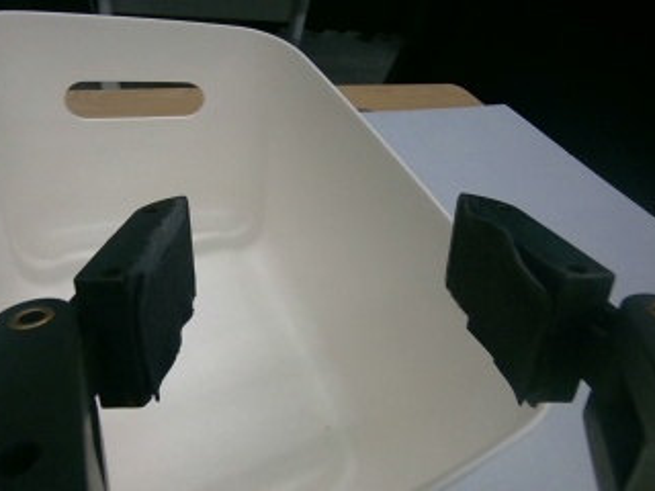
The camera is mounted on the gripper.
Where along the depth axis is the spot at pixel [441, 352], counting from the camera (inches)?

About 8 inches

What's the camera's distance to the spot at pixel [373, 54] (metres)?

About 2.35 metres

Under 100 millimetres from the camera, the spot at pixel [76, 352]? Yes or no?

Yes

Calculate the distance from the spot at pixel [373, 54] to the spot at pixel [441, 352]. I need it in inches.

About 94 inches

